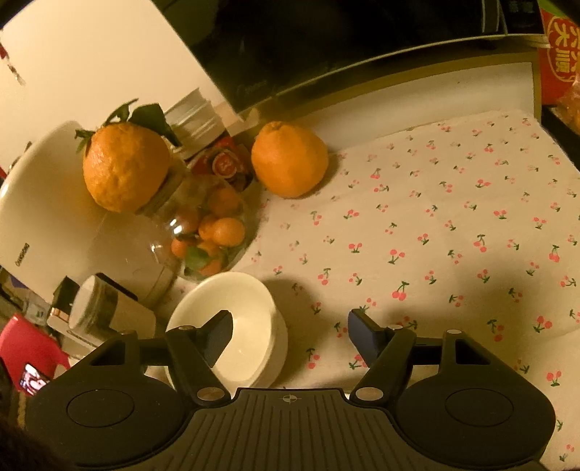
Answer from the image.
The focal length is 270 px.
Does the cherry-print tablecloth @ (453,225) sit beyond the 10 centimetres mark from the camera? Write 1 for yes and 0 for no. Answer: 1
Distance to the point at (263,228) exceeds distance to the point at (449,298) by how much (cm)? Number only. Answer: 15.1
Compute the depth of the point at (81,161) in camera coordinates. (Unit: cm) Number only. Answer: 26.4
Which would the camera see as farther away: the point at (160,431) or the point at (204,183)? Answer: point at (204,183)
